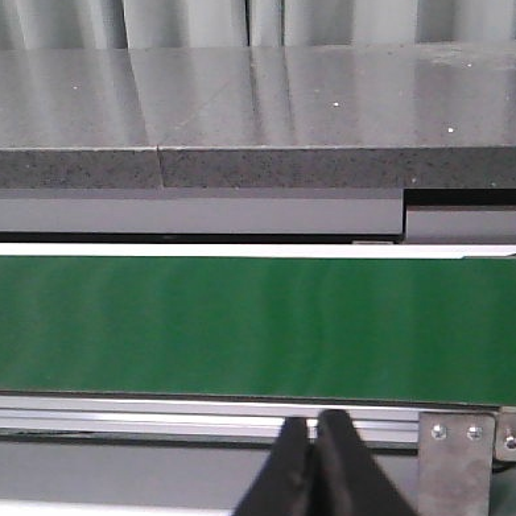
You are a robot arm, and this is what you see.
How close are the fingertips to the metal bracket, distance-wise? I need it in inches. 8 inches
